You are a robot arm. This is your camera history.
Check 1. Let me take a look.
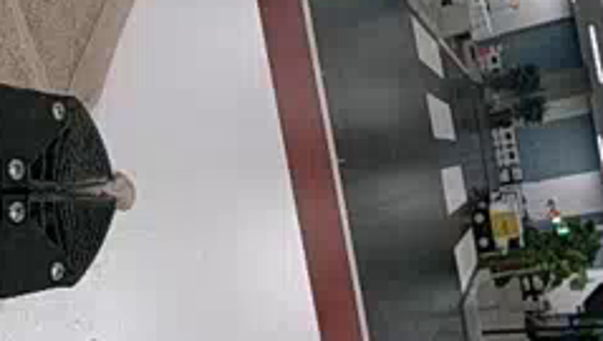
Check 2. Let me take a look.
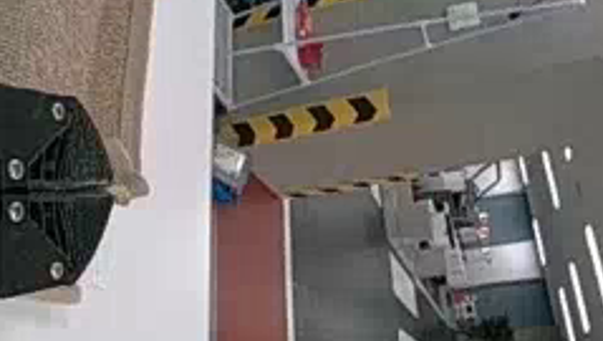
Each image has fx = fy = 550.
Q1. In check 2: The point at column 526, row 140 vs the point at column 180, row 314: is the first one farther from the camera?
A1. Yes.

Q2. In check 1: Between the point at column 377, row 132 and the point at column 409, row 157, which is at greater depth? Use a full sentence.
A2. Ranking the point at column 377, row 132 and the point at column 409, row 157 by depth, the farther comes out as the point at column 409, row 157.

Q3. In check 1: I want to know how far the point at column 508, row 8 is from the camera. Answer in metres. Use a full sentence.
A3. Along the camera's viewing axis, the point at column 508, row 8 is 13.84 metres out.

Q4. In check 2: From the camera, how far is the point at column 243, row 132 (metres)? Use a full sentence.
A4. Measured from the camera, the point at column 243, row 132 is 2.56 metres away.

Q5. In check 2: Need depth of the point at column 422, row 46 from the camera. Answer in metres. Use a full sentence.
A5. The point at column 422, row 46 lies at roughly 2.37 metres from the camera.

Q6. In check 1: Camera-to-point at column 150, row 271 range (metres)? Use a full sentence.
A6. Relative to the camera, the point at column 150, row 271 sits at a depth of 0.33 metres.

